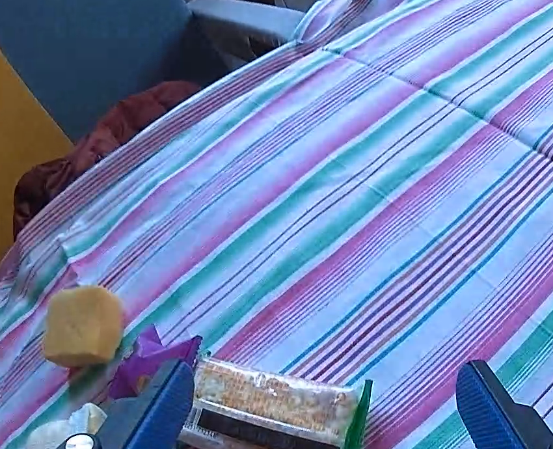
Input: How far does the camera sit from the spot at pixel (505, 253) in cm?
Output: The depth is 18.8 cm.
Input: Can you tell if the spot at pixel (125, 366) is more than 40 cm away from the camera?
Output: No.
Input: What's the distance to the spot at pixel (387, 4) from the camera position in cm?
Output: Roughly 43.5 cm from the viewpoint.
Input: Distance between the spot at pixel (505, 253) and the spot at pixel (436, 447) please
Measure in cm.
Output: They're about 10.8 cm apart.
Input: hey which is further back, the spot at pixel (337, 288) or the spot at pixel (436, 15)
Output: That would be the spot at pixel (436, 15).
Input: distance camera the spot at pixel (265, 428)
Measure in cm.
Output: Somewhere near 16.8 cm.
